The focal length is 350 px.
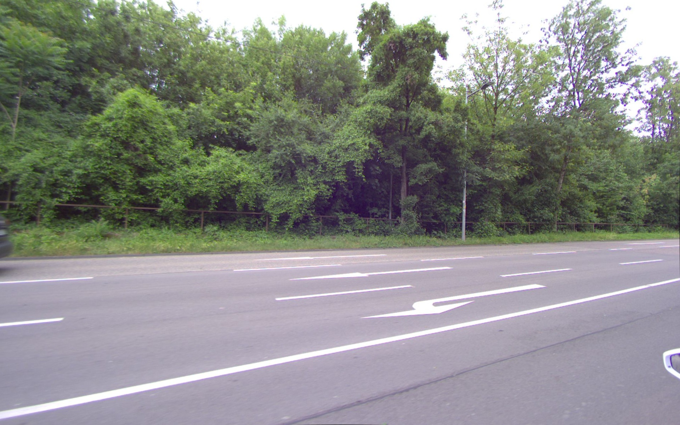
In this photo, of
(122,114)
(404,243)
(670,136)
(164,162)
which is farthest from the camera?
(670,136)

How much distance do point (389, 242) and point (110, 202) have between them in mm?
10738

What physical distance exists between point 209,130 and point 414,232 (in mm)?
11034

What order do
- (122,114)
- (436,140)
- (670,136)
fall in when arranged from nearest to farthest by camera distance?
1. (122,114)
2. (436,140)
3. (670,136)

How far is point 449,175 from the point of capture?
18.9 m

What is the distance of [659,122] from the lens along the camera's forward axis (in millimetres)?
35711

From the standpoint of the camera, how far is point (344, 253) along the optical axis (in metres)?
12.2

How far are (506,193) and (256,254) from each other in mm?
17782

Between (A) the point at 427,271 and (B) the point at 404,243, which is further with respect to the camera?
(B) the point at 404,243

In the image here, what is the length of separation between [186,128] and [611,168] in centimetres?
3248

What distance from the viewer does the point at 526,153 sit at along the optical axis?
21.7m

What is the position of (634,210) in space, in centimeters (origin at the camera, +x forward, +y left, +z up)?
(2912, -2434, 33)

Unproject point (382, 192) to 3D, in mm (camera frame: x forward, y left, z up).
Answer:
(18377, -2118, 1166)

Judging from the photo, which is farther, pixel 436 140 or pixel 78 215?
pixel 436 140

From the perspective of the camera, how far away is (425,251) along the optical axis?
44.0 ft

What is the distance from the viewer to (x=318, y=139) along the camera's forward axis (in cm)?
1657

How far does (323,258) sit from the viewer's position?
10759 mm

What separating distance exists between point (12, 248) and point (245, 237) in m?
7.15

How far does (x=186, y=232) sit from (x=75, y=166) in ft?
13.1

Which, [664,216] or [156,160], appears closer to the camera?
[156,160]

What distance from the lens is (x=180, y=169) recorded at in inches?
505

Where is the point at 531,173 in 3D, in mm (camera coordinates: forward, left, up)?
(24226, -13101, 2764)

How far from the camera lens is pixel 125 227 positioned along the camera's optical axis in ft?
41.0
